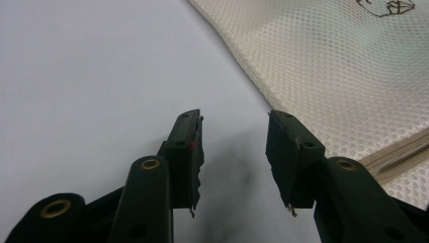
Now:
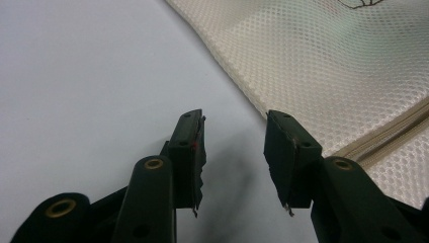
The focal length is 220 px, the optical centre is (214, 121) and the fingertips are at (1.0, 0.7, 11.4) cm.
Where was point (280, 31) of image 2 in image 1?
[304, 37]
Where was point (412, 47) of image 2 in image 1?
out of view
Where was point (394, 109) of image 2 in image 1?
[421, 121]
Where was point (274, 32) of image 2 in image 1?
[297, 38]
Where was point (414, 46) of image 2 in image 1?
out of view
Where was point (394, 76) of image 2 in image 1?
[421, 87]
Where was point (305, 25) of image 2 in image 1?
[329, 32]
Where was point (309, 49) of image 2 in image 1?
[332, 55]
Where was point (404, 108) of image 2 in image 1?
out of view
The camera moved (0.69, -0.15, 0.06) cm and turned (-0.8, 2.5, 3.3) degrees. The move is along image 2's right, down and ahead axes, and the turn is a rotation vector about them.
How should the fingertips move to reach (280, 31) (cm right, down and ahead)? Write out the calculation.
Same point in image 1: (304, 37)
Lens distortion: small
Without the rotation = (304, 37) rotated by (0.8, -2.5, -3.3) degrees = (288, 30)
Shift in x = 288 − 280 = 8 px, too small to triangulate
Depth ≈ 17.8 cm
Right of the camera = (x − centre x) × depth ÷ focal length = (280 − 214) × 17.8 ÷ 220 = 5.3 cm
Down from the camera = (y − centre y) × depth ÷ focal length = (31 − 121) × 17.8 ÷ 220 = -7.3 cm
Offset = (right, down, depth) − fingertips = (5.3, -7.3, 17.8) − (1.0, 0.7, 11.4) = (4.3, -8.0, 6.4) cm
If I closed now, would that point be between the fingertips? no
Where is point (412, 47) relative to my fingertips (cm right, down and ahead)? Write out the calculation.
Same point in image 1: out of view, so can't triangulate
Depth ≈ 16.6 cm
Right of the camera = (x − centre x) × depth ÷ focal length = (412 − 214) × 16.6 ÷ 220 = 14.9 cm
Down from the camera = (y − centre y) × depth ÷ focal length = (47 − 121) × 16.6 ÷ 220 = -5.6 cm
Offset = (right, down, depth) − fingertips = (14.9, -5.6, 16.6) − (1.0, 0.7, 11.4) = (13.9, -6.3, 5.2) cm
If I closed now, would that point be between the fingertips? no
